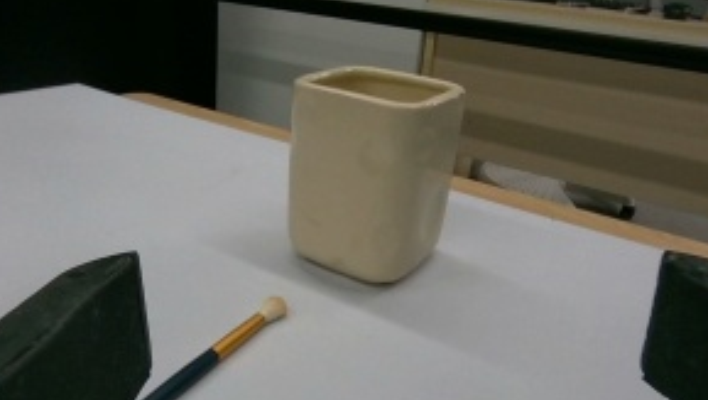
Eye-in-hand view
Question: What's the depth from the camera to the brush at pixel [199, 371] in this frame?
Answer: 22.3 cm

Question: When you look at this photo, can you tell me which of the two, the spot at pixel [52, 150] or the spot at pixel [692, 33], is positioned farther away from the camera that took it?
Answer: The spot at pixel [692, 33]

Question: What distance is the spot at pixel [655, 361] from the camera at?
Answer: 8.8 cm

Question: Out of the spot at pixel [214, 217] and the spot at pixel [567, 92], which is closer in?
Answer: The spot at pixel [214, 217]

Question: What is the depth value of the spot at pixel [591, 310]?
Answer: 30.2 cm

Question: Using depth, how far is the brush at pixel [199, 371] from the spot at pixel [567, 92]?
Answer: 132.7 cm

